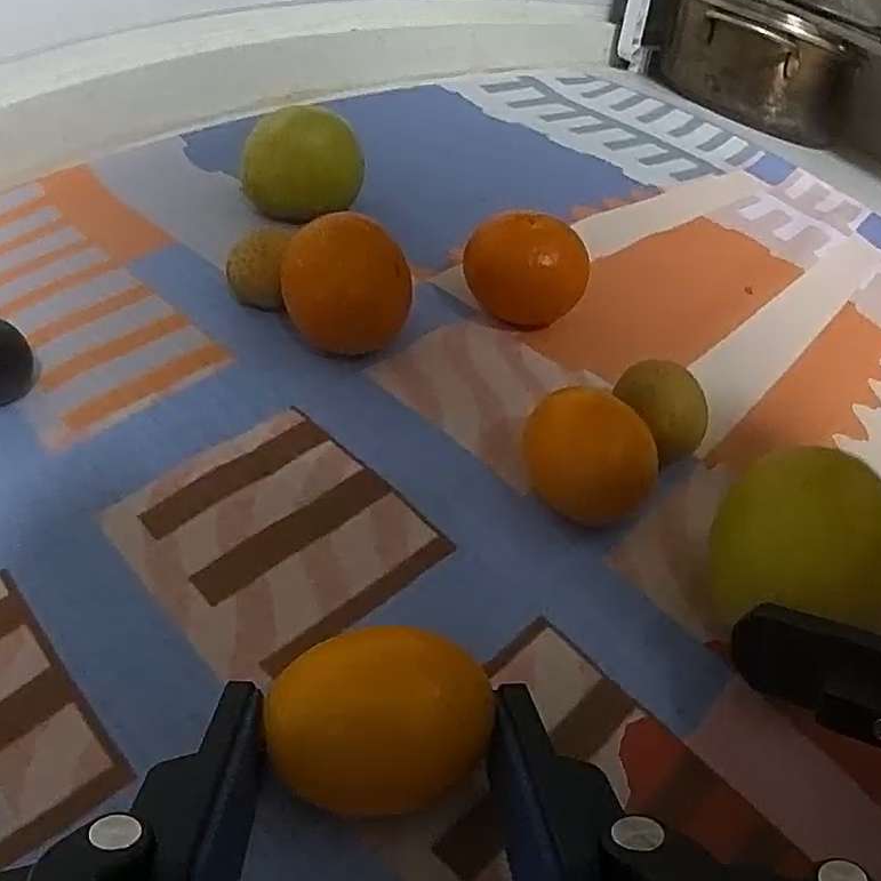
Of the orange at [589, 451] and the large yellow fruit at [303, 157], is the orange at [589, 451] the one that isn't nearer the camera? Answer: no
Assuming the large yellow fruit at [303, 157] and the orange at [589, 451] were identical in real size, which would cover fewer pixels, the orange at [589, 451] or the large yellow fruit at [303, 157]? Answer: the large yellow fruit
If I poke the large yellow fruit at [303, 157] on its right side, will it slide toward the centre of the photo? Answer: no
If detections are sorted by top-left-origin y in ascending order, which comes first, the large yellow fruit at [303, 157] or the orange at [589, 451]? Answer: the large yellow fruit
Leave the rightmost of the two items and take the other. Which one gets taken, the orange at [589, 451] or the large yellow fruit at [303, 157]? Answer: the large yellow fruit
